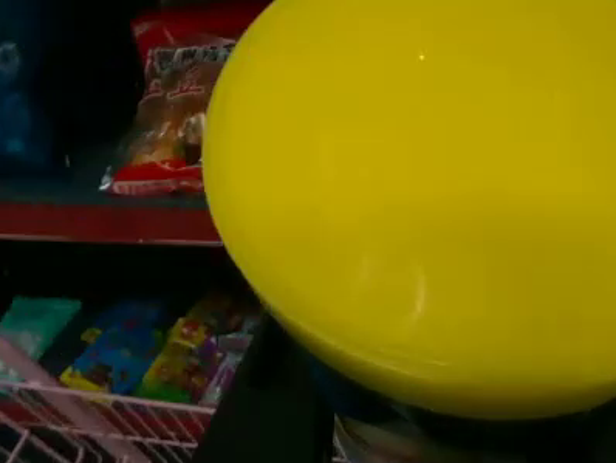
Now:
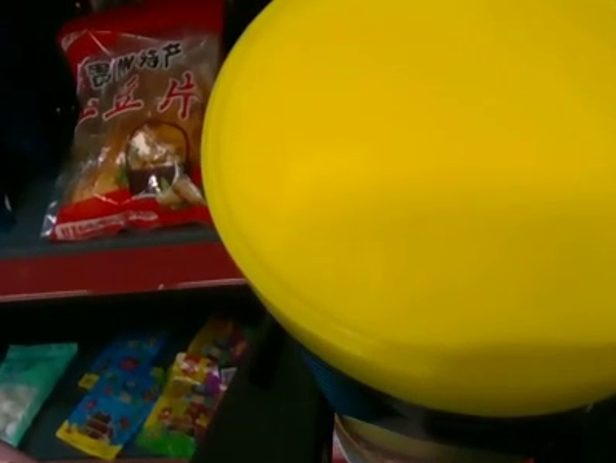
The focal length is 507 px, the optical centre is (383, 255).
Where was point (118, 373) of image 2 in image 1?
[119, 331]
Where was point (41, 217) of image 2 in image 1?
[100, 174]
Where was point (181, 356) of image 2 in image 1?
[181, 322]
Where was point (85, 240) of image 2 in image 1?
[139, 197]
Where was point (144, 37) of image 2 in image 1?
[207, 35]
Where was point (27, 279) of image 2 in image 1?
[85, 223]
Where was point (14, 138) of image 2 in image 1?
[72, 105]
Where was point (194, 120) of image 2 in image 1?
hidden
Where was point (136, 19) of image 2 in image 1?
[201, 19]
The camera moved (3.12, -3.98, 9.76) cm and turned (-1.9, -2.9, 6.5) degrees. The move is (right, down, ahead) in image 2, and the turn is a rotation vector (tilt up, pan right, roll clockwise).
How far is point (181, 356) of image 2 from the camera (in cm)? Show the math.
In image 1: (181, 322)
Lens distortion: small
With the camera's turn undone = (181, 322) rotated by (1.9, 2.9, -6.5) degrees = (219, 324)
Shift in x = 219 - 181 = 38 px
Pixels from centre = 219 - 383 = -164 px
Depth = (focal length × move right - pixels from centre × move ahead) / shift = (507 × 3.12 - (-164) × 9.76) / 38 = (1581.84 - (-1600.64)) / 38 = 3182.48 / 38 = 83.7 cm
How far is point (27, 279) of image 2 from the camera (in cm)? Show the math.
In image 1: (85, 223)
Lens distortion: small
With the camera's turn undone = (85, 223) rotated by (1.9, 2.9, -6.5) degrees = (116, 239)
Shift in x = 116 - 27 = 89 px
Pixels from centre = 116 - 383 = -267 px
Depth = (focal length × move right - pixels from centre × move ahead) / shift = (507 × 3.12 - (-267) × 9.76) / 89 = (1581.84 - (-2605.92)) / 89 = 4187.76 / 89 = 47.1 cm
